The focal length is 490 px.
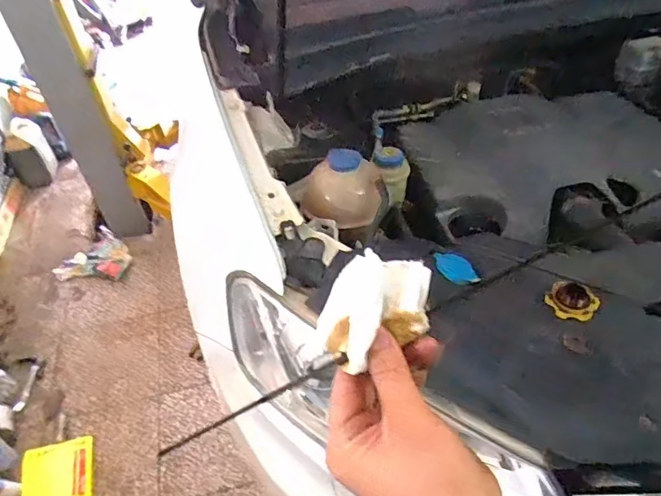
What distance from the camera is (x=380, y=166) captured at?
3.209 feet

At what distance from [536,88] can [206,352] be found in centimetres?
111.8

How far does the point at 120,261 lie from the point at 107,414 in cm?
73.7

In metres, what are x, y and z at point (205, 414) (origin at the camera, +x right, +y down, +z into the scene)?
(-0.415, 0.551, 1.605)

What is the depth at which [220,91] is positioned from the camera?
1.03 metres

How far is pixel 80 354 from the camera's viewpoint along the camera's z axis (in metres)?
1.83

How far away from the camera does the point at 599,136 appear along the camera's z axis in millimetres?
1079

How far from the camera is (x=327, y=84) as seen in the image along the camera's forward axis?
1.19 metres

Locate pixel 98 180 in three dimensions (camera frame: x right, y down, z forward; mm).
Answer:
(-1062, -309, 2235)

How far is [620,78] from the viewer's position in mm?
1255

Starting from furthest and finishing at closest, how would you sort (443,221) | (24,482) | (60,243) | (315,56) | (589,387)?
(60,243) > (24,482) > (315,56) > (443,221) > (589,387)

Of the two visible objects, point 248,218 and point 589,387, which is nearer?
point 589,387

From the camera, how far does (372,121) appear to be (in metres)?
1.23

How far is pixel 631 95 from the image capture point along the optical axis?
3.804 ft

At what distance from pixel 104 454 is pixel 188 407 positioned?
28.4 centimetres

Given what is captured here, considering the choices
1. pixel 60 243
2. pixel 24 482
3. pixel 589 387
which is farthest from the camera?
pixel 60 243

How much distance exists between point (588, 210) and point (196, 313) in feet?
2.49

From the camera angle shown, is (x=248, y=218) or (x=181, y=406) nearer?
(x=248, y=218)

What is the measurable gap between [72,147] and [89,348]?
874mm

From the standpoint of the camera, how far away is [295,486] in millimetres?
722

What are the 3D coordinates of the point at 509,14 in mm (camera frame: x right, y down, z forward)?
(404, -525, 1122)

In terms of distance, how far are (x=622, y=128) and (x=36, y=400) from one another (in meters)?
1.97
